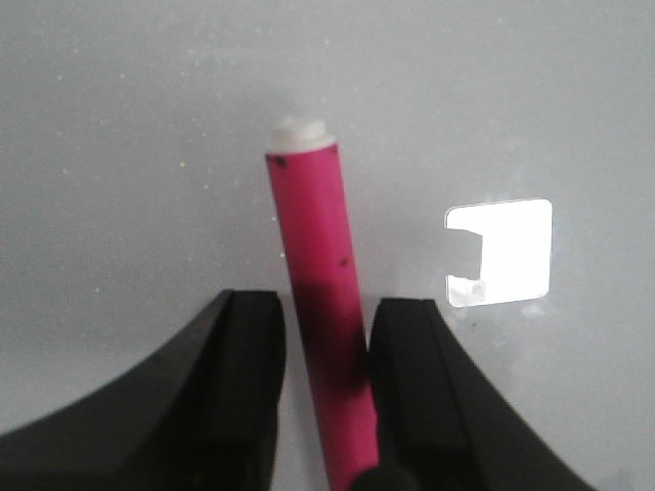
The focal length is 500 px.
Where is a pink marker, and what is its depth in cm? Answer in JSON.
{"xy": [303, 153], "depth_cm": 9.5}
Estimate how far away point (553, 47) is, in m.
0.106
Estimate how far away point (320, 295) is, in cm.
10.5
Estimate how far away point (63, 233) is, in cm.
10.7
